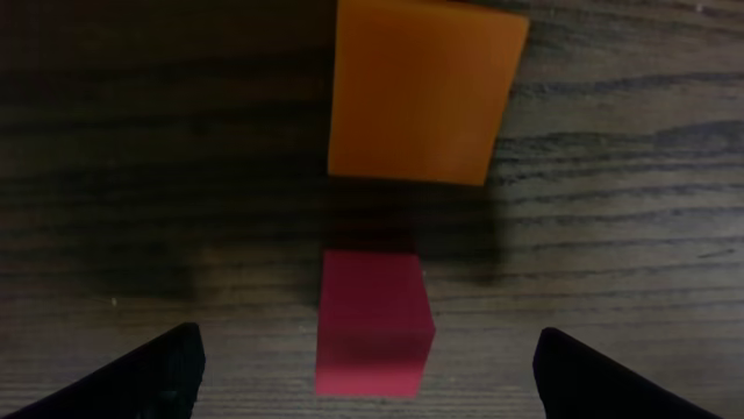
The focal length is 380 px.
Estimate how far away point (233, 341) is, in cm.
11.9
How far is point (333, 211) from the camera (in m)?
0.095
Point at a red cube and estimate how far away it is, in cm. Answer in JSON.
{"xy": [376, 321], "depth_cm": 8.5}
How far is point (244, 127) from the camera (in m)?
0.083
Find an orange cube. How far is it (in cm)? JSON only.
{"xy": [427, 51], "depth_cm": 5.1}
